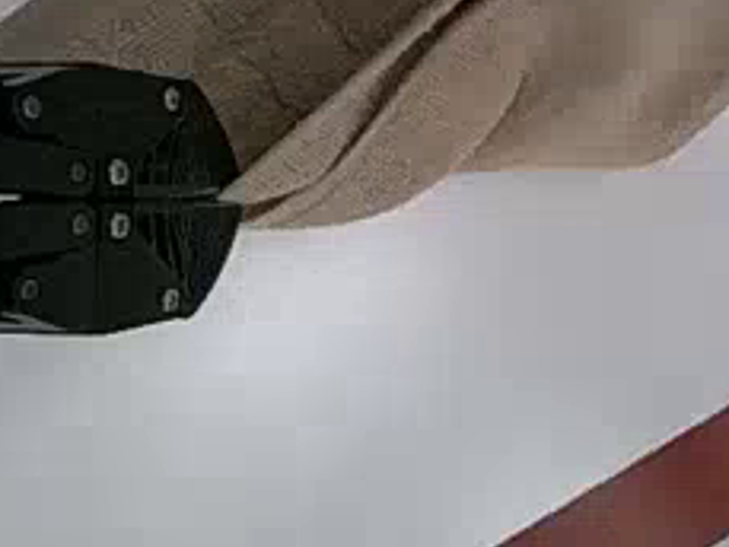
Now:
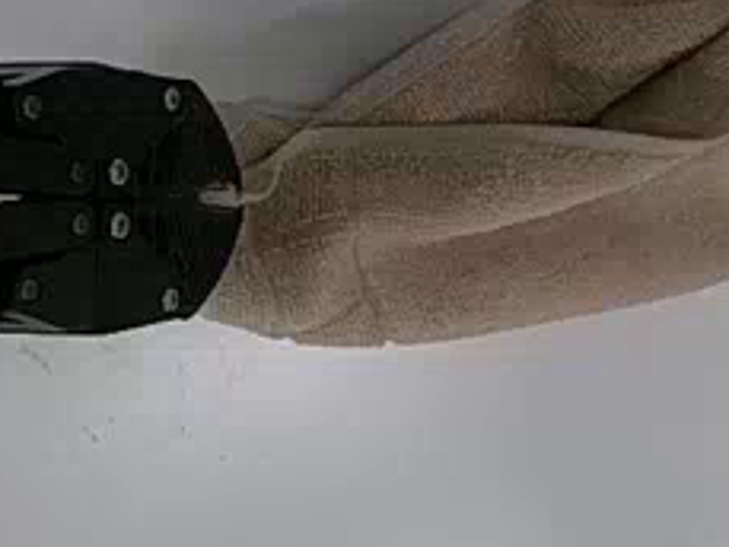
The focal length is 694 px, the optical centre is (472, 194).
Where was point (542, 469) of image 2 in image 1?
[523, 364]
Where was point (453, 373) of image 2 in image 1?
[406, 302]
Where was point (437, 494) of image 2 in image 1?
[433, 413]
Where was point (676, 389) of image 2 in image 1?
[624, 258]
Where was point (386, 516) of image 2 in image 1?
[394, 445]
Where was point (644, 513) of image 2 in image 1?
[633, 376]
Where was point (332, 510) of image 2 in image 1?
[341, 453]
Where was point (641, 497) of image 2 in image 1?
[625, 363]
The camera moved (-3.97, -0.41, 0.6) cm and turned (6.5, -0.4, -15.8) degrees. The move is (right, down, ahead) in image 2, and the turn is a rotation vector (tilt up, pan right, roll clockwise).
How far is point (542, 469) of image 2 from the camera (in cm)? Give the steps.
In image 1: (523, 364)
Lens distortion: small
Without the rotation = (523, 364) rotated by (-6.5, 0.4, 15.8) degrees = (469, 458)
Parallax in x = 469 − 542 = -73 px
Pixels from centre = 469 − 472 = -3 px
Depth = (focal length × move right − pixels from centre × move ahead) ÷ parallax = (694 × (-3.97) − (-3) × 0.6) ÷ (-73) = (-2755.18 − (-1.8)) ÷ (-73) = -2753.38 ÷ (-73) = 37.7 cm
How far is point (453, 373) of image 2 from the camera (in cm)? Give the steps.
In image 1: (406, 302)
Lens distortion: small
Without the rotation = (406, 302) rotated by (-6.5, 0.4, 15.8) degrees = (371, 361)
Parallax in x = 371 − 453 = -82 px
Pixels from centre = 371 − 472 = -101 px
Depth = (focal length × move right − pixels from centre × move ahead) ÷ parallax = (694 × (-3.97) − (-101) × 0.6) ÷ (-82) = (-2755.18 − (-60.6)) ÷ (-82) = -2694.58 ÷ (-82) = 32.9 cm
